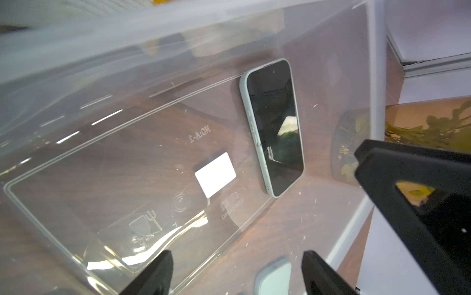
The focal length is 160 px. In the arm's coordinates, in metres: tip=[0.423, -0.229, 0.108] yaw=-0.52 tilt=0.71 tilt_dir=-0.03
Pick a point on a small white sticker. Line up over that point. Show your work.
Small white sticker: pixel (216, 174)
Where the gripper would land: (183, 202)
Error right in the image ≈ 0.036 m
Error up in the image ≈ 0.021 m
Image right, in the arm's axes = (cos(yaw), sin(yaw)) = (cos(-0.52), sin(-0.52)) = (0.868, -0.497)
Image up, in the arm's axes = (-sin(yaw), cos(yaw)) = (0.497, 0.868)
Move = error right × image right + error up × image up = 0.036 × (0.868, -0.497) + 0.021 × (0.497, 0.868) = (0.042, 0.000) m
New position = tip + move = (0.423, -0.229) + (0.042, 0.000) = (0.465, -0.229) m
Distance to move = √(0.042² + 0.000²) = 0.042 m
Lined up already (within 0.02 m)? 0.042 ≥ 0.02, so no
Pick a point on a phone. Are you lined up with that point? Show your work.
Phone: pixel (265, 84)
Where the gripper would land: (183, 202)
Error right in the image ≈ 0.094 m
Error up in the image ≈ 0.113 m
Image right, in the arm's axes = (cos(yaw), sin(yaw)) = (cos(-0.52), sin(-0.52)) = (0.868, -0.497)
Image up, in the arm's axes = (-sin(yaw), cos(yaw)) = (0.497, 0.868)
Move = error right × image right + error up × image up = 0.094 × (0.868, -0.497) + 0.113 × (0.497, 0.868) = (0.138, 0.051) m
New position = tip + move = (0.423, -0.229) + (0.138, 0.051) = (0.561, -0.178) m
Distance to move = √(0.138² + 0.051²) = 0.147 m
Lined up (within 0.02 m)? 0.147 ≥ 0.02, so no
